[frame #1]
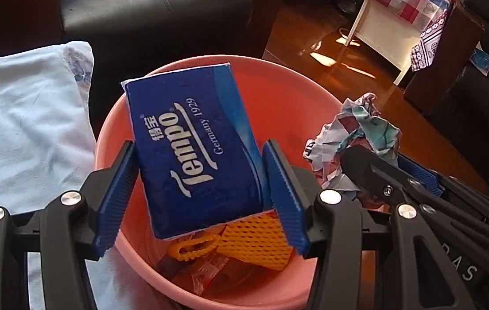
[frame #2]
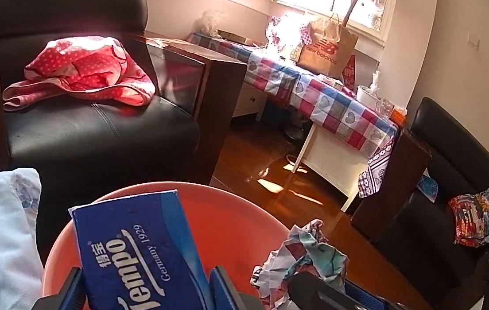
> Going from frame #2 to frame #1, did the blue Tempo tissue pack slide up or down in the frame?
up
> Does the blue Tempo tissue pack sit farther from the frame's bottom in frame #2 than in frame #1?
no
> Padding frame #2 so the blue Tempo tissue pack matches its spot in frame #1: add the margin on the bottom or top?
bottom
